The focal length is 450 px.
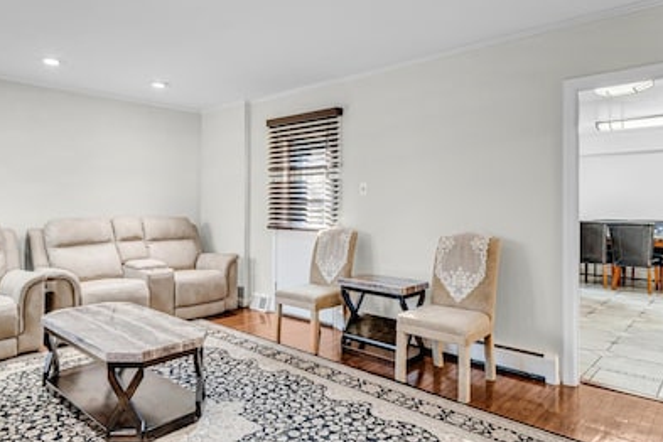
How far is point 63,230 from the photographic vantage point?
4388 millimetres

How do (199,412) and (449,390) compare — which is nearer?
(199,412)

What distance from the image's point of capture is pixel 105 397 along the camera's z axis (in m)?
2.66

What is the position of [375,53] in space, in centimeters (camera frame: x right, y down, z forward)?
(35, -144, 391)

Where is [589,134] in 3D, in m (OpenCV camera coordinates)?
(4.43, -1.54, 8.52)

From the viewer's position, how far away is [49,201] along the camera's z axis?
4.54 m

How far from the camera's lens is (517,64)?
11.7 feet

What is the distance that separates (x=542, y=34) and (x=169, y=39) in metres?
2.78

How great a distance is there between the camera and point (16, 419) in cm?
246

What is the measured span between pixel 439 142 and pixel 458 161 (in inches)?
9.2

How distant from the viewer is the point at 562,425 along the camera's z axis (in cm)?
284

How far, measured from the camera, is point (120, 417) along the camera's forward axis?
239 cm

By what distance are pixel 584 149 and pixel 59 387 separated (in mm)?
9049

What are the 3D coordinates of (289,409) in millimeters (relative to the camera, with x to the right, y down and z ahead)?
(-277, 1142, 2799)

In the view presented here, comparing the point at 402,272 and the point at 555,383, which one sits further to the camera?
the point at 402,272

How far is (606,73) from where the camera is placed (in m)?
3.23

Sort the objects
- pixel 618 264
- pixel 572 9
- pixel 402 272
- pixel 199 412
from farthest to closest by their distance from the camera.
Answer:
1. pixel 618 264
2. pixel 402 272
3. pixel 572 9
4. pixel 199 412

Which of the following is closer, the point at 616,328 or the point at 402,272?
the point at 402,272

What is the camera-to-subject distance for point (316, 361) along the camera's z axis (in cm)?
365

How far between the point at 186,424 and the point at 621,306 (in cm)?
582

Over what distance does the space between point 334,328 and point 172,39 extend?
3086 millimetres

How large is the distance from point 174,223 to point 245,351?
2323mm

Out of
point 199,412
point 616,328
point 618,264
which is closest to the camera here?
point 199,412
